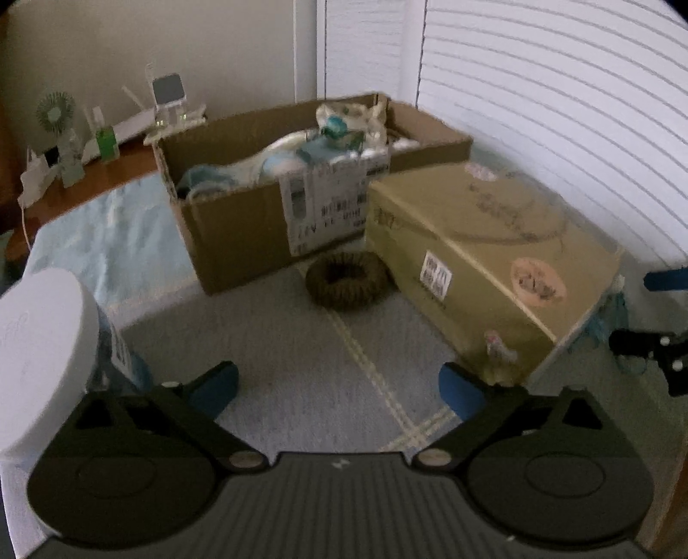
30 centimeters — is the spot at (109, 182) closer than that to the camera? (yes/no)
no
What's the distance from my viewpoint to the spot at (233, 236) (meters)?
approximately 0.166 meters
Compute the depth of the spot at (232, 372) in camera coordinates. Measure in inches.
approximately 5.0 inches
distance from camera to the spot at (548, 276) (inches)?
approximately 4.7 inches
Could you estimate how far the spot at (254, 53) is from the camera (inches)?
approximately 26.2 inches
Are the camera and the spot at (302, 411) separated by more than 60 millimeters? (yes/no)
yes
